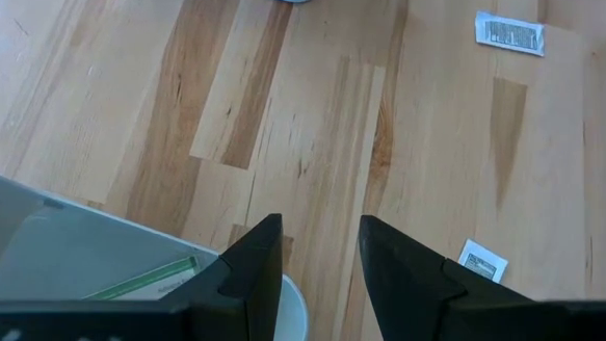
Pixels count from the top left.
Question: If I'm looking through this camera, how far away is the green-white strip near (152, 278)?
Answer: 216 mm.

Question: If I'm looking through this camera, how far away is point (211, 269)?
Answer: 67 mm.

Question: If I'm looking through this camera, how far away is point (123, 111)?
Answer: 246 mm.

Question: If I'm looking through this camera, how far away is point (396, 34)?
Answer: 293 mm.

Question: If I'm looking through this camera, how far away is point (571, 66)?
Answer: 306 mm.

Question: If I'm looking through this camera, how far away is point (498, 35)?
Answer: 305 mm.

